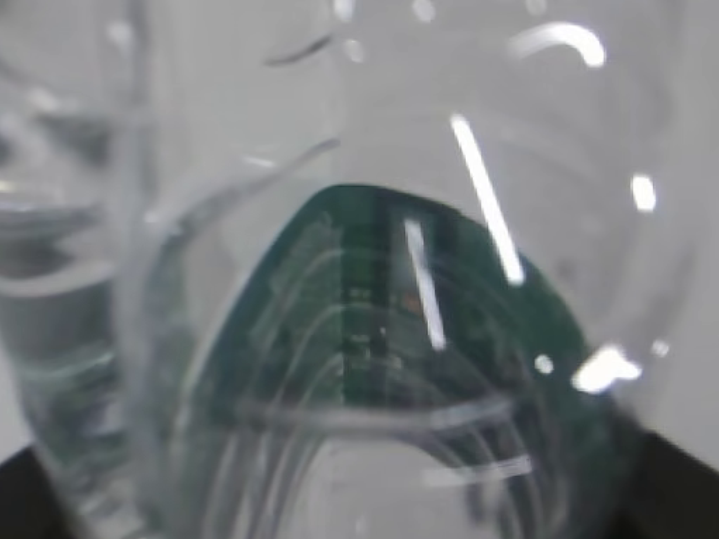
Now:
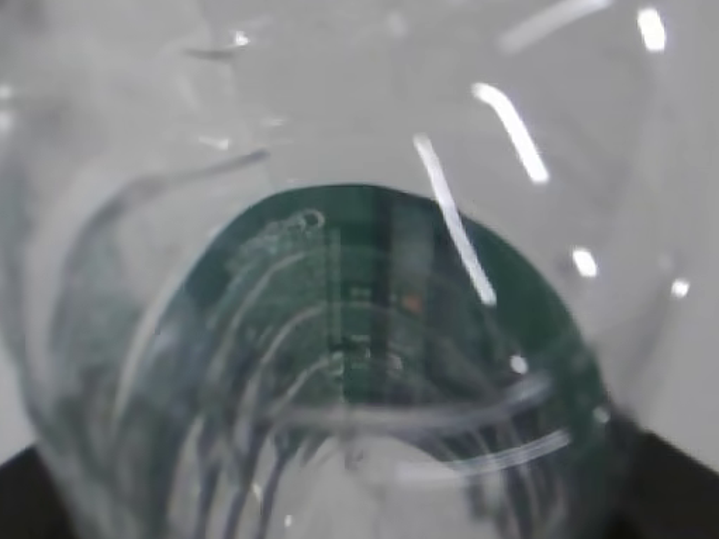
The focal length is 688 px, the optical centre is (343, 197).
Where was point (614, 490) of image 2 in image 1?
on the gripper
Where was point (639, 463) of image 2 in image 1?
on the gripper
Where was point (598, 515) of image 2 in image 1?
on the gripper
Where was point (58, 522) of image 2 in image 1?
on the gripper
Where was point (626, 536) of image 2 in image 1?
on the gripper
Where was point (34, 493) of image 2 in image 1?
on the gripper
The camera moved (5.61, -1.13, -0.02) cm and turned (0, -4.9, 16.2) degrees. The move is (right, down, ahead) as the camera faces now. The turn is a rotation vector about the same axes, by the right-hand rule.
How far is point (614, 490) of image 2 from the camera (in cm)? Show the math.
Same point in image 1: it moves with the camera, so can't triangulate
Depth ≈ 7.0 cm
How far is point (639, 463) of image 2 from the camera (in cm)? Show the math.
Same point in image 1: it moves with the camera, so can't triangulate
Depth ≈ 7.5 cm
